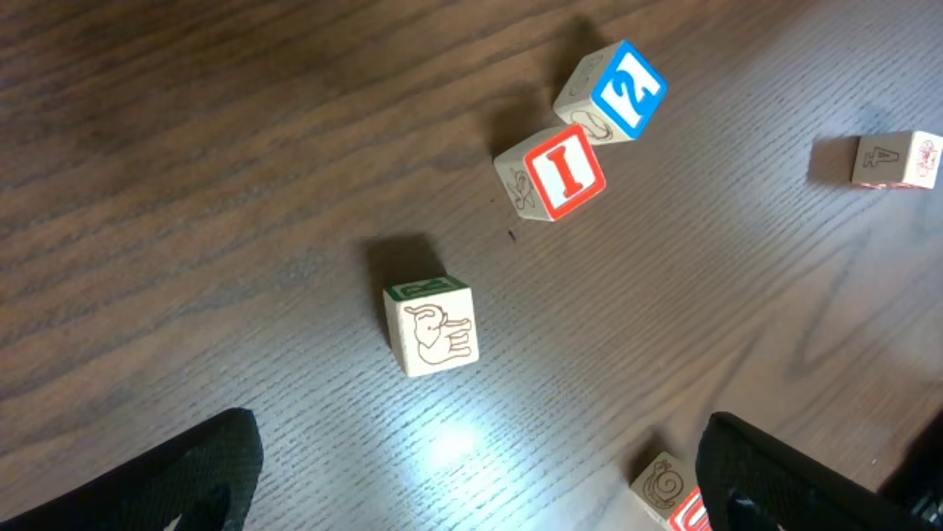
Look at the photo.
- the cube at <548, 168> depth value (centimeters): 18.8
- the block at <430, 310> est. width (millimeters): 32
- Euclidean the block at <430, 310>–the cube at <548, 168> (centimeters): 7.2
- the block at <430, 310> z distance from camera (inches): 7.0
